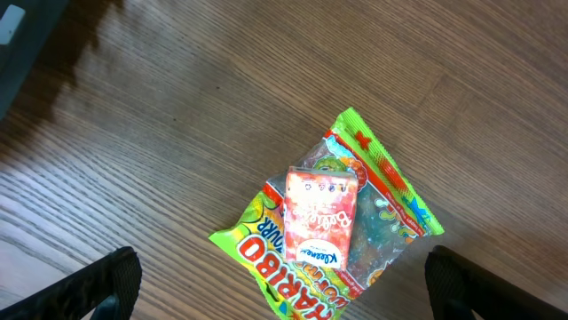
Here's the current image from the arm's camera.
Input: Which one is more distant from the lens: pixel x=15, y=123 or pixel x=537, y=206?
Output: Pixel x=537, y=206.
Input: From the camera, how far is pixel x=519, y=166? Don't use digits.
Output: Twenty-eight centimetres.
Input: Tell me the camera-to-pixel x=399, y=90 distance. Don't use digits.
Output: Twenty-six centimetres.
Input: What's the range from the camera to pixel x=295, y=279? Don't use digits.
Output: Twenty-five centimetres.
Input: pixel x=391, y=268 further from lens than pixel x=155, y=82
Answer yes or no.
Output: Yes.
